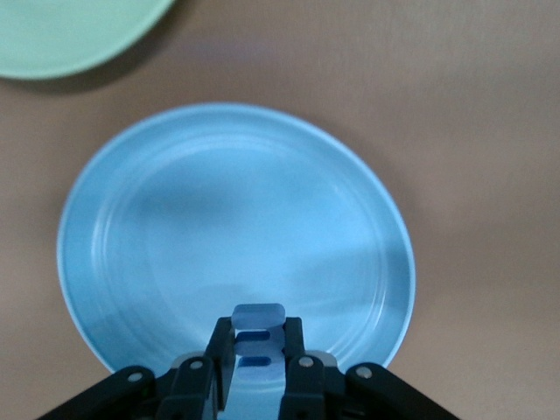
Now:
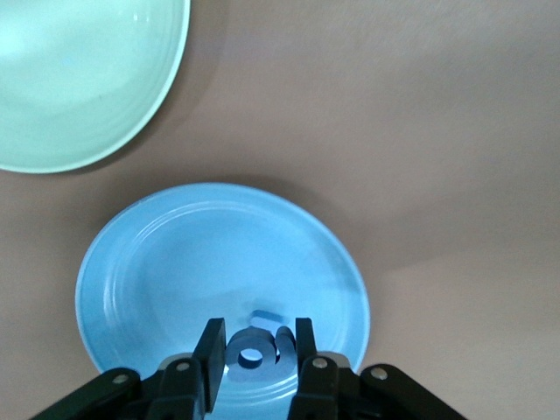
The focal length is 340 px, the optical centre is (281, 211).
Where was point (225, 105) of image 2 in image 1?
[251, 17]
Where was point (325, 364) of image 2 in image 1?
on the gripper
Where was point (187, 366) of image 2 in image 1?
on the gripper
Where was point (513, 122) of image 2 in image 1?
out of view
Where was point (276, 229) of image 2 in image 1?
[301, 175]
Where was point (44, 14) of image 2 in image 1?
out of view
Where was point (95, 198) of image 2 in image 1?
[90, 124]
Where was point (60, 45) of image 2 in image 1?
out of view
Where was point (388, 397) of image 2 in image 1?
on the gripper
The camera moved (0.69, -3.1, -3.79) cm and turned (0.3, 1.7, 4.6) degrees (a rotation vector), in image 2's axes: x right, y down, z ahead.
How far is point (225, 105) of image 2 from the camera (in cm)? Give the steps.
Same point in image 1: (251, 17)
Lens distortion: small
Without the rotation = (251, 17) rotated by (-0.3, -1.7, -4.6) degrees = (225, 22)
Shift in y = 22 − 105 = -83 px
Pixels from centre = 22 − 211 = -189 px
Depth = (focal length × move down − pixels from centre × move ahead) / shift = (340 × (-3.1) − (-189) × (-3.79)) / (-83) = (-1054 − 716.31) / (-83) = -1770.31 / (-83) = 21.3 cm
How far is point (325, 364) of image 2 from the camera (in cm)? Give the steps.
Same point in image 1: it moves with the camera, so can't triangulate
Estimated depth ≈ 11.4 cm
